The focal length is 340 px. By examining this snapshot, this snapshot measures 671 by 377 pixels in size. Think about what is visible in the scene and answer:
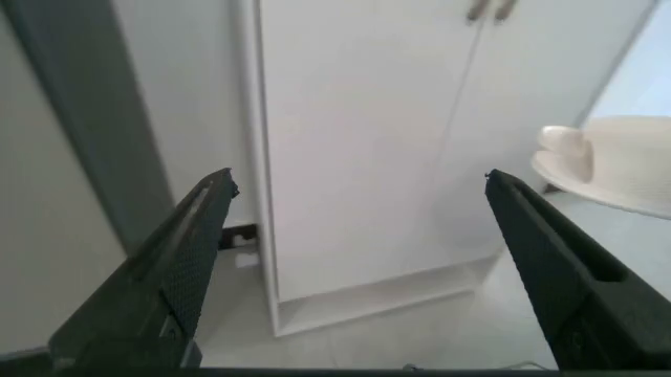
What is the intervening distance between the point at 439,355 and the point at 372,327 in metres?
0.15

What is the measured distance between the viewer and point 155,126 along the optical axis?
596mm

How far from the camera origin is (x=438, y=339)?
0.74m

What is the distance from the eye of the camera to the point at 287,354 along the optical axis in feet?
2.27

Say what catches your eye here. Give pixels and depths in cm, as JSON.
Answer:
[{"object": "floor", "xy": [420, 335], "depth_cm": 74.7}]

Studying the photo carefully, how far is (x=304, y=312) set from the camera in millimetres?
741

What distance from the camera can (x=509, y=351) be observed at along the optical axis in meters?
0.74

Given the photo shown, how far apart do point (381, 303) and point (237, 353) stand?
12.60 inches

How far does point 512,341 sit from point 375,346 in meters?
0.31

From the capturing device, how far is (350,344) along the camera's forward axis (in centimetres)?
72.2

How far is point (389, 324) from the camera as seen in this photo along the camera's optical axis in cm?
76.1

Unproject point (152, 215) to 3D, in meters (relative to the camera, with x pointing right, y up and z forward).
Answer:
(-0.299, -0.036, 0.557)

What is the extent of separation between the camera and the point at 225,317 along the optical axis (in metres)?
0.73

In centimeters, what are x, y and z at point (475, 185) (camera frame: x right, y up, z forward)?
(23.3, 1.2, 57.1)

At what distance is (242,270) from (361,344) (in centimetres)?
31.5
